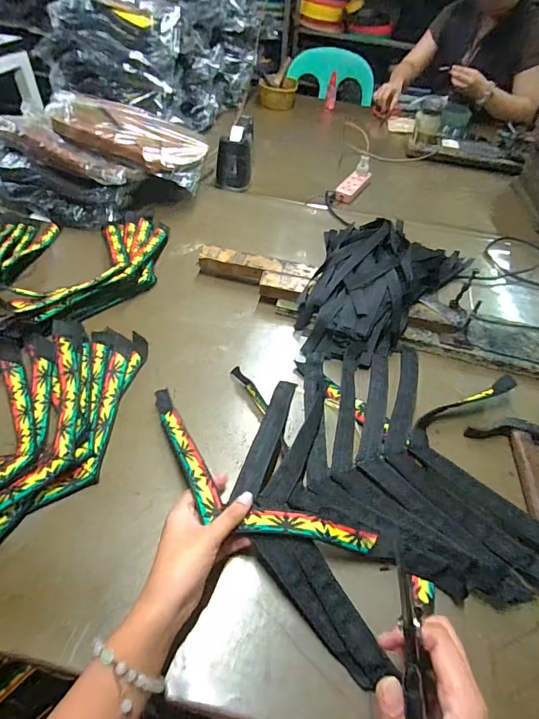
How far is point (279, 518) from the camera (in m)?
0.412
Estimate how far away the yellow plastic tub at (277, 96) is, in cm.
139.8
